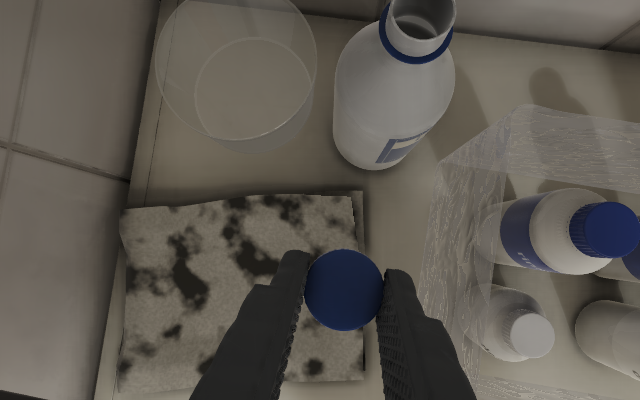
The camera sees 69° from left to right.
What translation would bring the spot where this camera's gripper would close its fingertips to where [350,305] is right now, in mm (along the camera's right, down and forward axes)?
(2, 6, -13)

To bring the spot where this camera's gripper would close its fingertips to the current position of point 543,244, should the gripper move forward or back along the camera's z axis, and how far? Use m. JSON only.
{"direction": "forward", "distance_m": 0.068}

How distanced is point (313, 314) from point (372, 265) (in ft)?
0.10

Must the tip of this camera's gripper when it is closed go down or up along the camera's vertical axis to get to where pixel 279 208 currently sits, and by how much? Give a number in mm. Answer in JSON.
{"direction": "up", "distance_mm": 31}

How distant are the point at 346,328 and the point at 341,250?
3.2 centimetres

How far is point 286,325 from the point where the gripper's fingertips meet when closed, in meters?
0.07

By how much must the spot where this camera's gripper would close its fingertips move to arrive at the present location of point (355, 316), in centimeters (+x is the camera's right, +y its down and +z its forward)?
(0.4, 1.0, -1.3)

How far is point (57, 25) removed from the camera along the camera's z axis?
0.29 m

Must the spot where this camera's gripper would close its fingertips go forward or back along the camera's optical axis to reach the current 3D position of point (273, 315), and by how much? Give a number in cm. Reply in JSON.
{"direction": "back", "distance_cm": 6.8}

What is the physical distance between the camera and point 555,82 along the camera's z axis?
1.359 ft

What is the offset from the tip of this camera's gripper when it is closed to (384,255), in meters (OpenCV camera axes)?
(0.046, 0.011, 0.199)

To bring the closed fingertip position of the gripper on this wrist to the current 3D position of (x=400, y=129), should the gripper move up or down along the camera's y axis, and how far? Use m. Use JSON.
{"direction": "up", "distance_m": 0.078}

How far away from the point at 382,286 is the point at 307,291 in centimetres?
3.1

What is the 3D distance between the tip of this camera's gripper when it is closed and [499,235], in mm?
175

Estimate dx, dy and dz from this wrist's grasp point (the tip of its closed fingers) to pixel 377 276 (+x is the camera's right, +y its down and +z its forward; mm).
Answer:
(14, -6, -12)

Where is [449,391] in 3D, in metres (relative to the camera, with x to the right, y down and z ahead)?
(0.032, 0.047, 0.115)

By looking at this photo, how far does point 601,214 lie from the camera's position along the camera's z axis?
243 mm

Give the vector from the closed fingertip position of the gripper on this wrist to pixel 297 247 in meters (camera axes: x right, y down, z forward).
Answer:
(-0.029, 0.002, 0.187)

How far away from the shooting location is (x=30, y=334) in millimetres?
309

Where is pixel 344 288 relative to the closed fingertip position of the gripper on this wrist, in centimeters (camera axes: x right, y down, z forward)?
(0.0, -0.1, -1.2)
